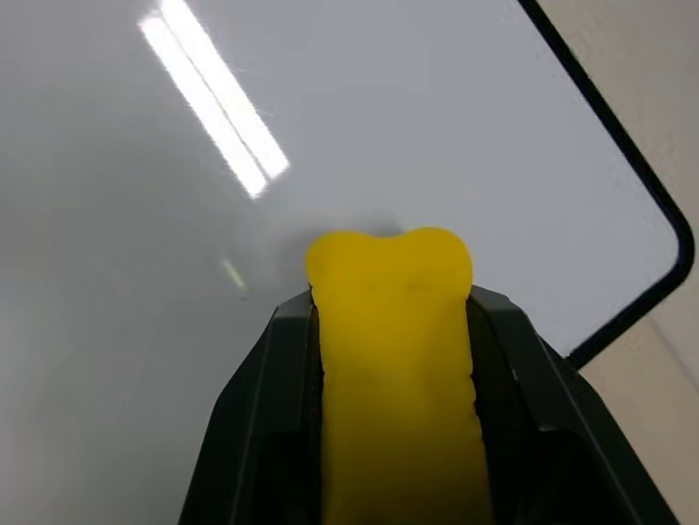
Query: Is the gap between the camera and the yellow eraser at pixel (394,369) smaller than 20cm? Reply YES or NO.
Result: YES
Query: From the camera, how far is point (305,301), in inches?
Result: I'd estimate 3.4in.
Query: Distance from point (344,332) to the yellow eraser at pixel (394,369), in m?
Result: I get 0.011m.
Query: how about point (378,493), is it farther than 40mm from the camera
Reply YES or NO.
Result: YES
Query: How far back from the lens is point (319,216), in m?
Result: Maybe 0.108m.
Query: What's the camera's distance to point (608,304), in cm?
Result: Point (608,304) sits about 11.4cm away.
